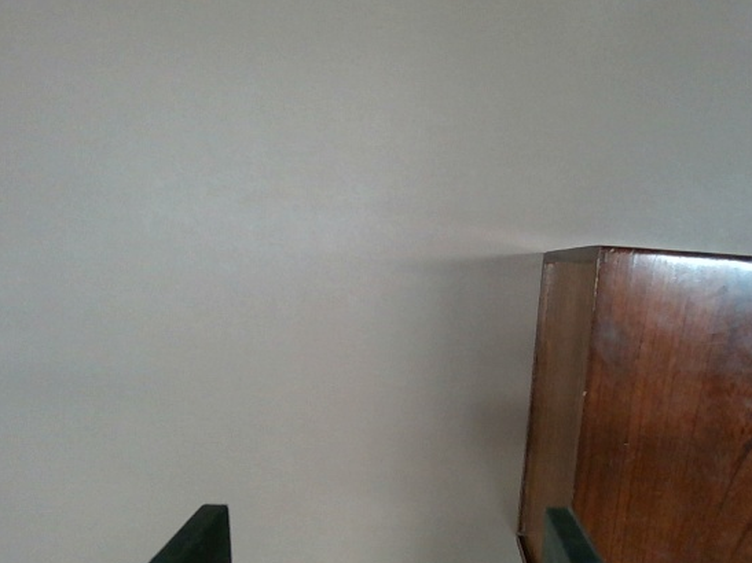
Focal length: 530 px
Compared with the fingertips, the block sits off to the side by 22.0 cm right.
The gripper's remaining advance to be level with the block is 24.4 cm.
